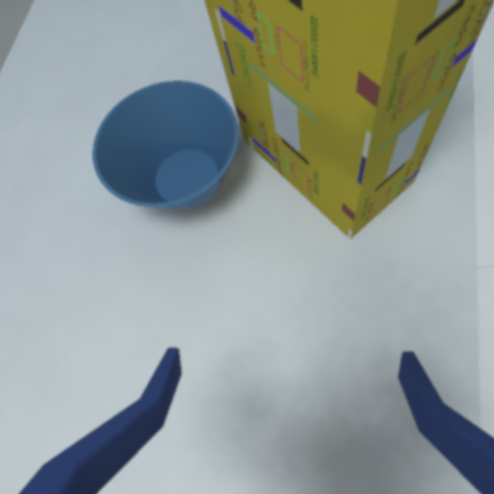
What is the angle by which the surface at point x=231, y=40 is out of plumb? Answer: 0°
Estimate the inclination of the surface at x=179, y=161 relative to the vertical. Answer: 90°
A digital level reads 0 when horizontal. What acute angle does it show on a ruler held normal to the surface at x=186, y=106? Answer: 26°
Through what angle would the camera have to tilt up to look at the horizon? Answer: 67°
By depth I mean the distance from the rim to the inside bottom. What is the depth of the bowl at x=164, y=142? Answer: 46 mm
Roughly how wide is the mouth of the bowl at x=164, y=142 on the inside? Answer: 93 mm
